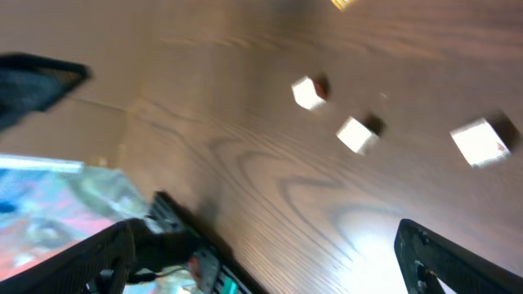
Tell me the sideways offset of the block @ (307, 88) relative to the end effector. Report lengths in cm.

6.7 right

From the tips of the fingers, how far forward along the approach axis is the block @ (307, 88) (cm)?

30.4

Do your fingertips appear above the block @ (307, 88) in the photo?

no

